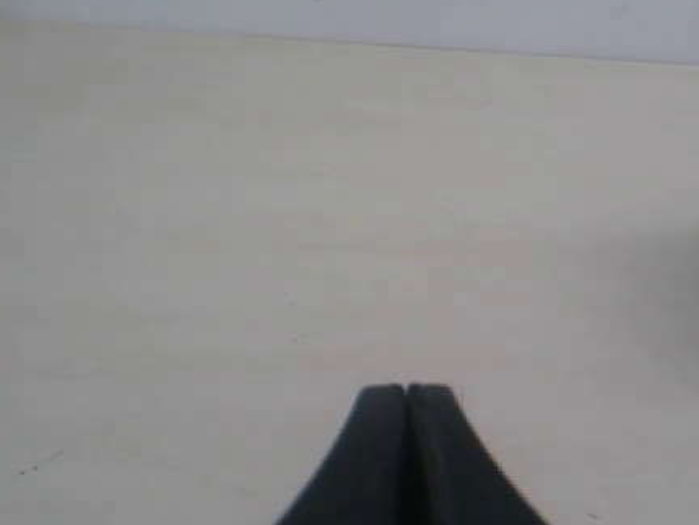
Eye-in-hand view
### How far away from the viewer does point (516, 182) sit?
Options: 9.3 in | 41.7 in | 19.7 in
19.7 in

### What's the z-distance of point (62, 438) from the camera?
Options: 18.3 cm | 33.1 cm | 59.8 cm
33.1 cm

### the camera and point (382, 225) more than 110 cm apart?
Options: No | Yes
No

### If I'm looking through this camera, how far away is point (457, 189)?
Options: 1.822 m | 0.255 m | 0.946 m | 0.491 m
0.491 m

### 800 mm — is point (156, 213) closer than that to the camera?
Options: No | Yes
Yes

